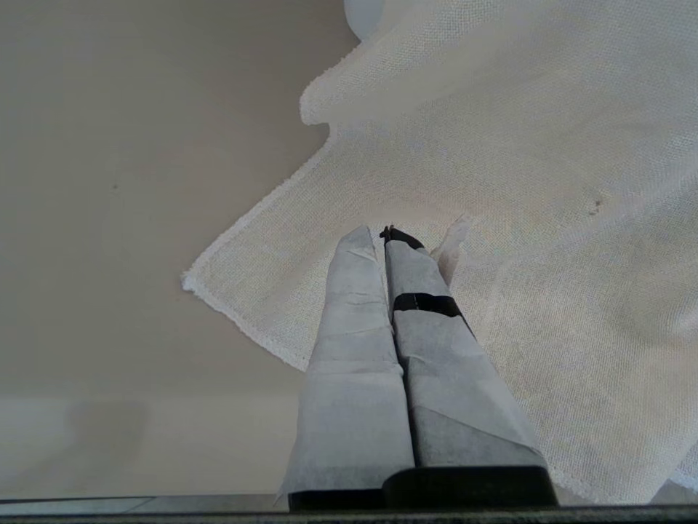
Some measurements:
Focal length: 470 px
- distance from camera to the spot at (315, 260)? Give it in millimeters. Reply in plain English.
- Along the camera's viewing axis, the spot at (315, 260) is 233 mm out.
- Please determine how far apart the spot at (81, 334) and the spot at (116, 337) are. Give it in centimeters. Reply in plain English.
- A string stretched from the spot at (81, 334) to the spot at (116, 337) would measure 1.8 cm.
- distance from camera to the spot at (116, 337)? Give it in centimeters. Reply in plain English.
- In camera coordinates, the spot at (116, 337) has a depth of 23.5 cm.
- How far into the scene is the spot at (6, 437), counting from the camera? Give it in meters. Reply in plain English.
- The spot at (6, 437) sits 0.234 m from the camera.
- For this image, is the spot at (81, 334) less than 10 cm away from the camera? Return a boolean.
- False
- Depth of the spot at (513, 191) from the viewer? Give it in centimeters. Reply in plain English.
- Relative to the camera, the spot at (513, 191) sits at a depth of 20.6 cm.
